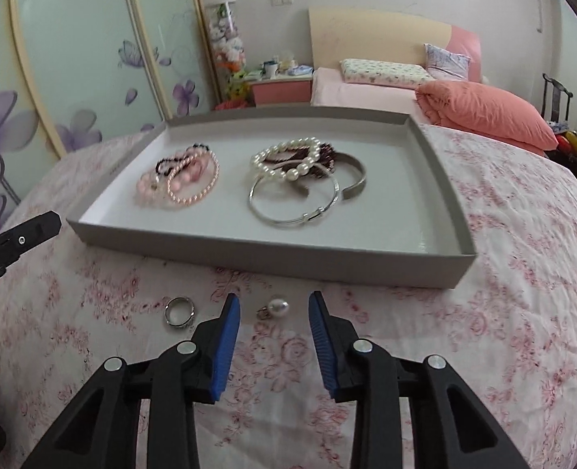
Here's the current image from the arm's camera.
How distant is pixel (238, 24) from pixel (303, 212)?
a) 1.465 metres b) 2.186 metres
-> b
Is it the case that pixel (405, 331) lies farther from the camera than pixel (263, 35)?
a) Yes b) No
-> b
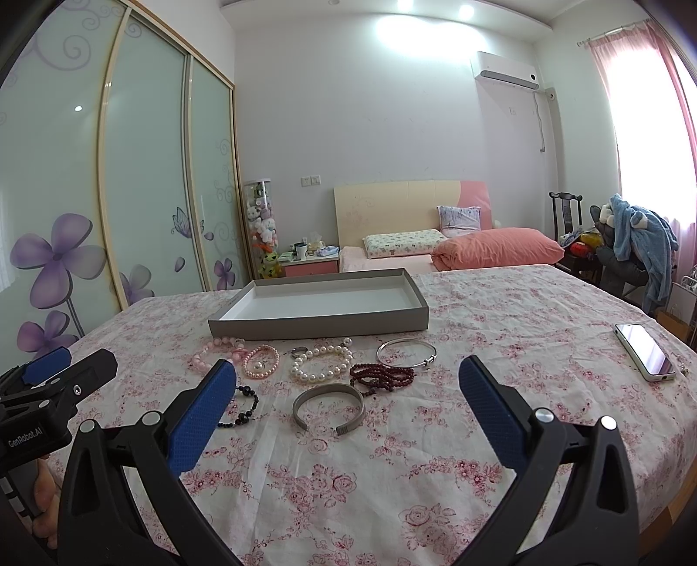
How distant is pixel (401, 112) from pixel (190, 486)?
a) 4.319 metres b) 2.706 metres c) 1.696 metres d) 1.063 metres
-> b
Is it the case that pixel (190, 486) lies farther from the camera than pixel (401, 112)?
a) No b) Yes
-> a
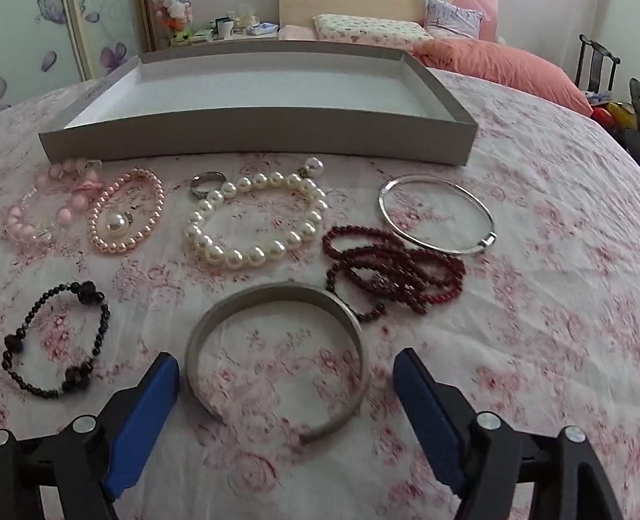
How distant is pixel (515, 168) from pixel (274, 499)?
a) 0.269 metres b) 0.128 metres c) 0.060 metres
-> a
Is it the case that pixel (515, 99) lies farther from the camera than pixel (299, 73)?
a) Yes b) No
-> a
